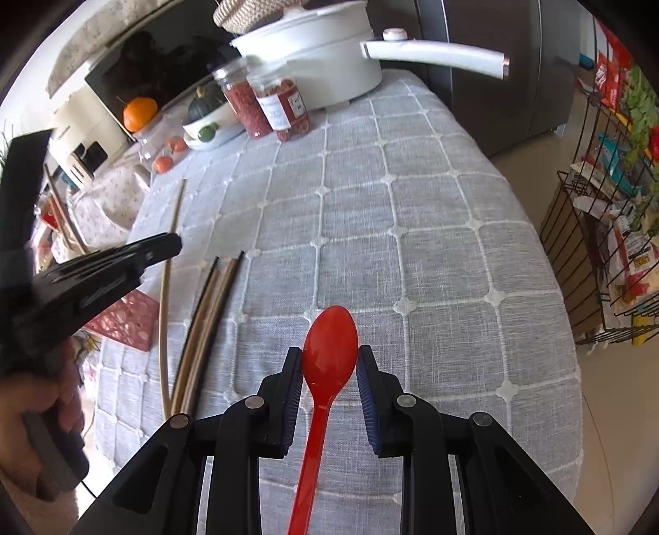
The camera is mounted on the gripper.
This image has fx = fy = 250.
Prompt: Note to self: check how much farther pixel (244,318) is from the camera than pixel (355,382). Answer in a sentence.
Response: The distance from the camera to pixel (244,318) minus the distance to pixel (355,382) comes out to 0.049 m.

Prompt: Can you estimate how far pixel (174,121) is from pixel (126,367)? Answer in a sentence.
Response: The segment joining pixel (126,367) and pixel (174,121) has a length of 0.502 m.

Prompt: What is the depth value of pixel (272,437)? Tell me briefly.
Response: The depth of pixel (272,437) is 0.064 m.

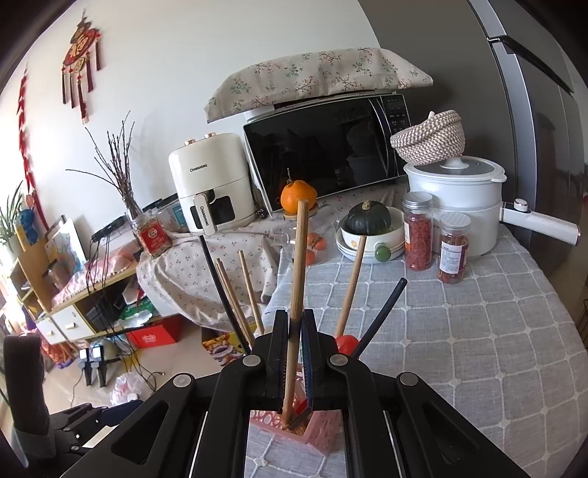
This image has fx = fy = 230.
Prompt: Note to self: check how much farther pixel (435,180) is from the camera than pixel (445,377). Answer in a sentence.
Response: The distance from the camera to pixel (435,180) minus the distance to pixel (445,377) comes out to 0.114 m.

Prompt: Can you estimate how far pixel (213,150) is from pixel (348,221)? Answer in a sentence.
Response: The segment joining pixel (348,221) and pixel (213,150) has a length of 0.404 m.

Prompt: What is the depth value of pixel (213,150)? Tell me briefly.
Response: The depth of pixel (213,150) is 0.537 m.

